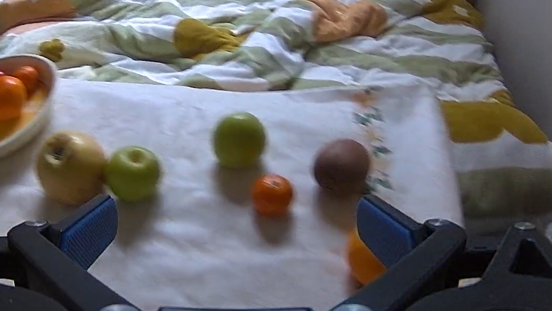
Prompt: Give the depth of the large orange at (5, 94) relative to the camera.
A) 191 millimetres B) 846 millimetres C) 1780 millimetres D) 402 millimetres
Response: D

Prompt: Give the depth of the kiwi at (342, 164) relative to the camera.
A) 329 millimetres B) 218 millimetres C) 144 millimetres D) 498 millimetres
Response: A

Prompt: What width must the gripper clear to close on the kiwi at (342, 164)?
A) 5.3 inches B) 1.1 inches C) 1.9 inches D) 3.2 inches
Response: C

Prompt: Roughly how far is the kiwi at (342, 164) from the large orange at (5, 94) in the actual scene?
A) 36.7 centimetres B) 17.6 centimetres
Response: A

